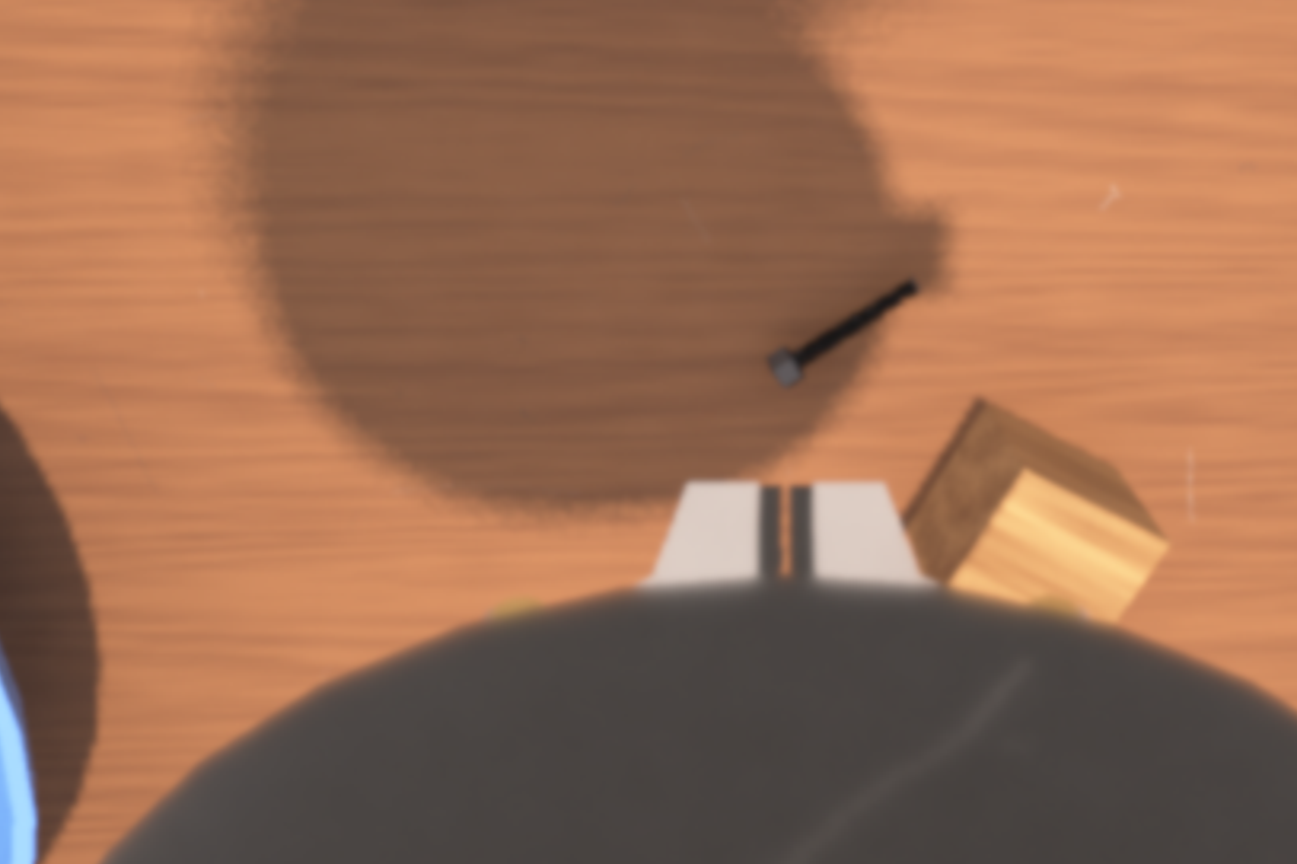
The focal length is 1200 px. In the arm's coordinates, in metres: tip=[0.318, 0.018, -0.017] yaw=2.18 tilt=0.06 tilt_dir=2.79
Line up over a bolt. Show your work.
Bolt: pixel (833, 336)
Going straight down, the gripper lands at: (761, 297)
Error right in the image ~ 0.012 m
Error up in the image ~ -0.006 m
Image right, in the arm's axes = (cos(yaw), sin(yaw)) = (cos(2.18), sin(2.18)) = (-0.572, 0.820)
Image up, in the arm's axes = (-sin(yaw), cos(yaw)) = (-0.820, -0.572)
Move = error right * image right + error up * image up = 0.012 * (-0.572, 0.820) + (-0.006) * (-0.820, -0.572) = (-0.002, 0.013) m
Target = tip + move = (0.318, 0.018) + (-0.002, 0.013) = (0.316, 0.031) m
Distance to move = sqrt((-0.002)**2 + 0.013**2) = 0.013 m
Lined up before the move (within 0.02 m)? 0.013 < 0.02, so yes
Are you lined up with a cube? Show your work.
Cube: pixel (1034, 521)
Going straight down, the gripper lands at: (761, 297)
Error right in the image ~ 0.042 m
Error up in the image ~ -0.029 m
Image right, in the arm's axes = (cos(yaw), sin(yaw)) = (cos(2.18), sin(2.18)) = (-0.572, 0.820)
Image up, in the arm's axes = (-sin(yaw), cos(yaw)) = (-0.820, -0.572)
Move = error right * image right + error up * image up = 0.042 * (-0.572, 0.820) + (-0.029) * (-0.820, -0.572) = (0.000, 0.051) m
Target = tip + move = (0.318, 0.018) + (0.000, 0.051) = (0.318, 0.069) m
Distance to move = sqrt(0.000**2 + 0.051**2) = 0.051 m
Lined up (within 0.02 m)? 0.051 >= 0.02, so no
